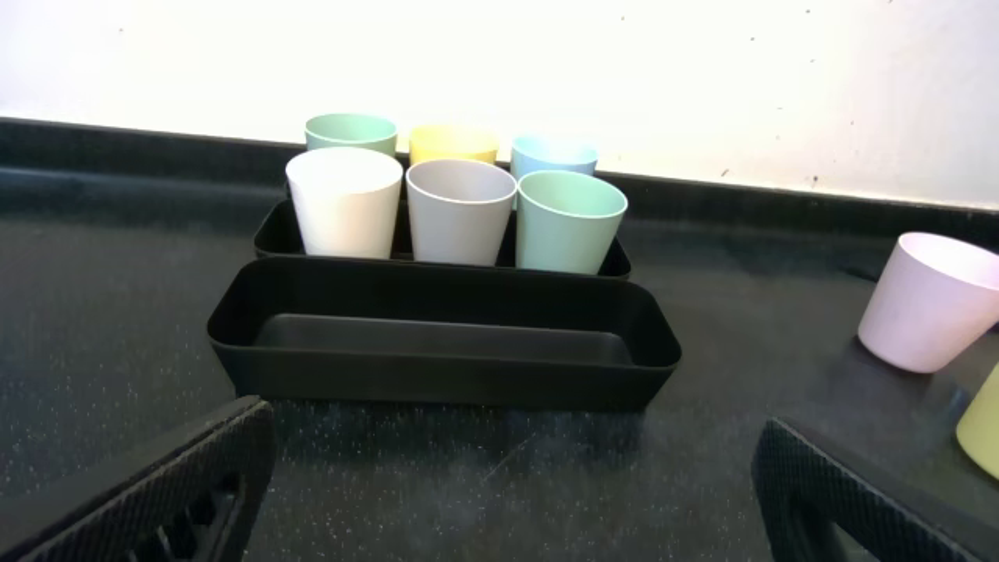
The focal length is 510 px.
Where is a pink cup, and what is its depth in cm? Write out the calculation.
Location: (931, 313)
Edge pixels: (906, 369), (964, 243)
Size in the image = √((964 − 906)² + (369 − 243)²) = 139 px
Physical size ≈ 10.0 cm
Depth = focal length × physical size / size in the image = 510 × 10.0 / 139 = 36.7 cm
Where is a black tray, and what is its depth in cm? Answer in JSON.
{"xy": [334, 328], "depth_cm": 33.3}
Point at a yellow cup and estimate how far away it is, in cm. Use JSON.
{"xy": [428, 138], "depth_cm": 42.4}
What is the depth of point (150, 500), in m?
0.068
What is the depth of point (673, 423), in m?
0.300
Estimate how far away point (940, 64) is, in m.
0.466
